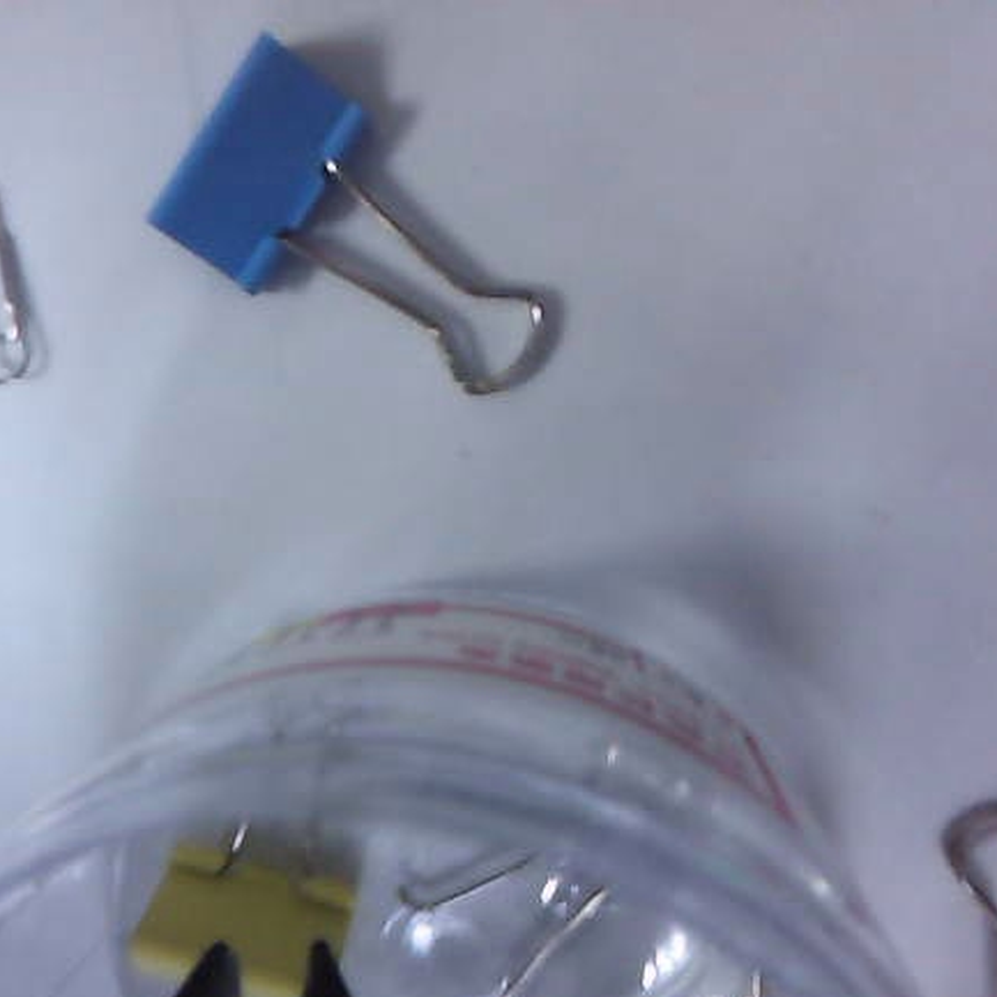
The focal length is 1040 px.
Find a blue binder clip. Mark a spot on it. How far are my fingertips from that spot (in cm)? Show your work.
Where the fingertips would meet: at (276, 957), depth ~ 9.6 cm
Blue binder clip: at (277, 139), depth ~ 12.4 cm
Forward = object depth - fingertip depth = 12.4 - 9.6 = 2.8 cm
Right of the fingertips ~ -0.3 cm
Down from the fingertips ~ -8.6 cm
Distance = sqrt(forward**2 + right**2 + down**2) = sqrt(2.8**2 + (-0.3)**2 + (-8.6)**2) = 9.0 cm
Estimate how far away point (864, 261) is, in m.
0.12
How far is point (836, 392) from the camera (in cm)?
12.3
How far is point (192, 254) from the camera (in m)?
0.14
